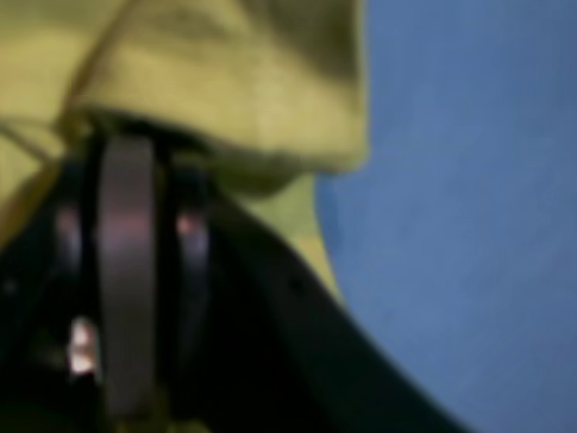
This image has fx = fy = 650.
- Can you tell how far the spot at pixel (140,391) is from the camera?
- 9.5 centimetres
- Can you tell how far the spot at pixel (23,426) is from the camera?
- 7.2 centimetres
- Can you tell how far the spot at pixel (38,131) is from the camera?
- 11.4 centimetres
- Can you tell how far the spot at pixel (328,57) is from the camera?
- 10.8 centimetres
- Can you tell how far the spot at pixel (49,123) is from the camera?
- 11.5 centimetres
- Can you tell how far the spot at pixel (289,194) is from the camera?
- 12.7 centimetres
